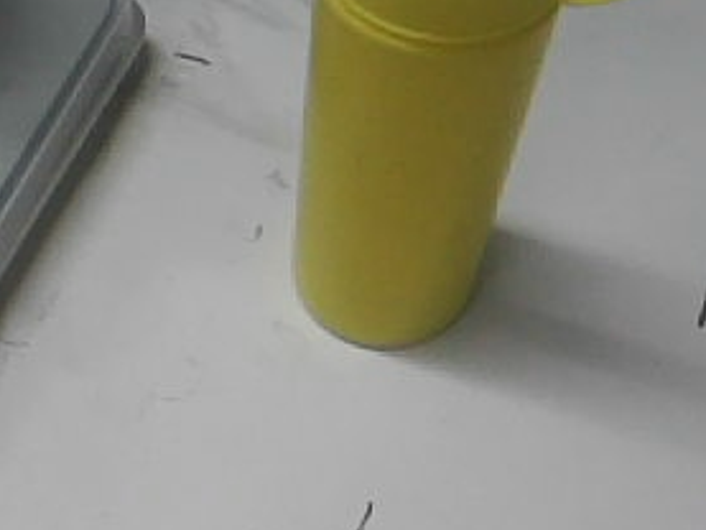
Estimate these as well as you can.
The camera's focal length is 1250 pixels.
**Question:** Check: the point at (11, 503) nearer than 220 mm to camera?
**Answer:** No.

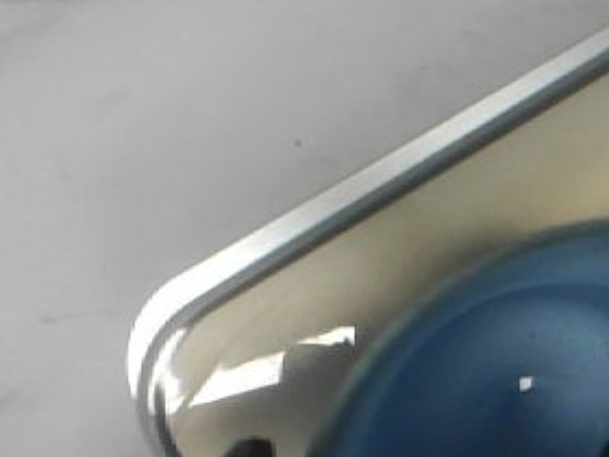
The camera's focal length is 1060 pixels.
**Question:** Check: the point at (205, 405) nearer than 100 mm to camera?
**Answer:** No.

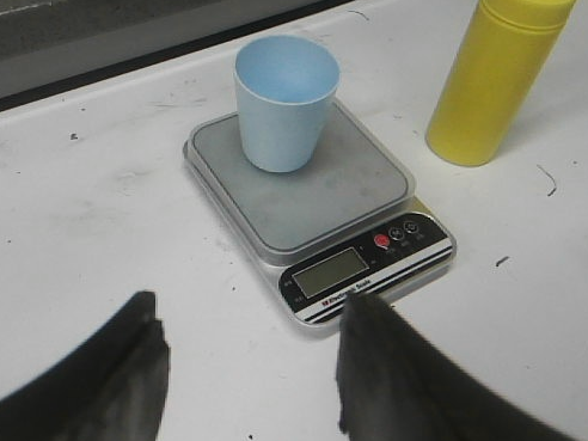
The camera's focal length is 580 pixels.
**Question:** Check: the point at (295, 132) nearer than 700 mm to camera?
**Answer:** Yes.

